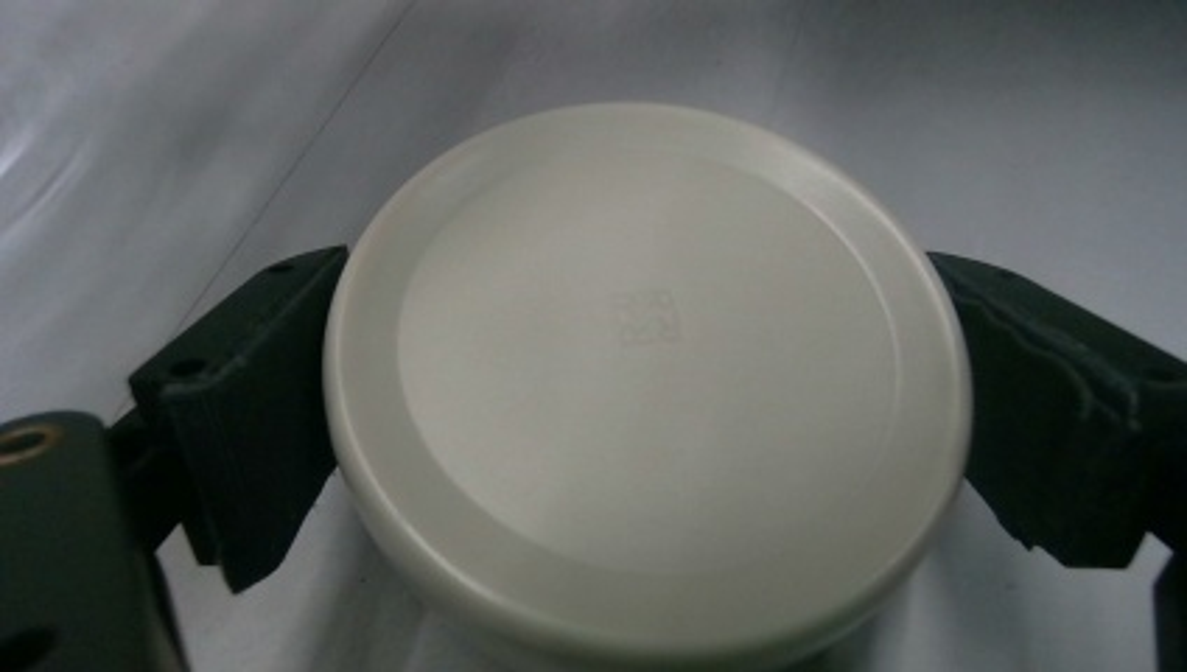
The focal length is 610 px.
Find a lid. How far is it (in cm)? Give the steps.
Pixel: (648, 376)
Edges: (326, 382), (967, 382)
Apparent size = 967 - 326 = 641 px
Physical size ≈ 8.0 cm
Distance = focal length × physical size / apparent size = 610 × 8.0 / 641 = 7.6 cm
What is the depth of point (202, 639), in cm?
9.1
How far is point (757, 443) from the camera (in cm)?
7.3
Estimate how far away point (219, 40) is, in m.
0.145
